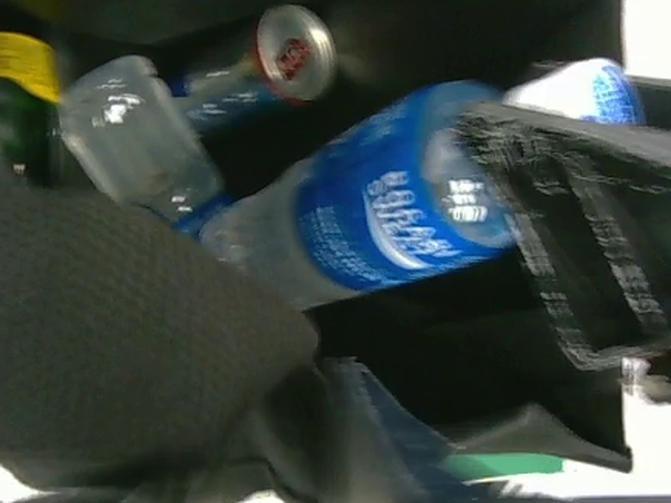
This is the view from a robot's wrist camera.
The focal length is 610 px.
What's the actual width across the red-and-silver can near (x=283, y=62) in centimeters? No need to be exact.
about 4 centimetres
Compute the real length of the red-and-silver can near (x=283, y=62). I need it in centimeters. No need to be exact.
about 10 centimetres
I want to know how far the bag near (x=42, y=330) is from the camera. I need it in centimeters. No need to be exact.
about 8 centimetres
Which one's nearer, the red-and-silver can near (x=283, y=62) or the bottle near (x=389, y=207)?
the bottle
